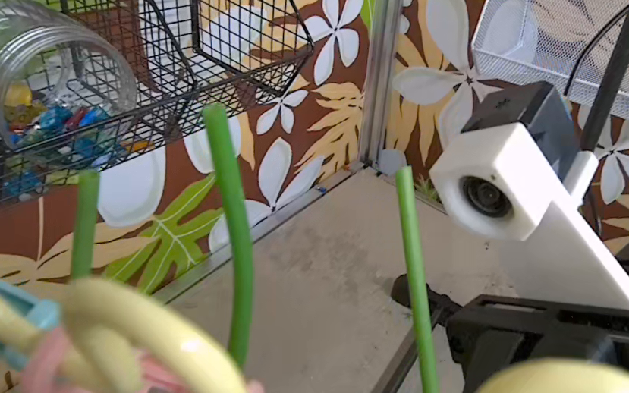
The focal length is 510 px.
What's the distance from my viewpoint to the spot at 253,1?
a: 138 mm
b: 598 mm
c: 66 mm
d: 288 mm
b
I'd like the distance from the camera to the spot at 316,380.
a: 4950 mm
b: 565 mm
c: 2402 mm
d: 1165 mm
b
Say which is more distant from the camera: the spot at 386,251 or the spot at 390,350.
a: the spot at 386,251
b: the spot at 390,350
a
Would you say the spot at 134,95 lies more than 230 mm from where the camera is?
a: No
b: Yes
b
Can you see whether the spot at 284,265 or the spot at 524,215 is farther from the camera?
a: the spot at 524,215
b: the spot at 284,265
b
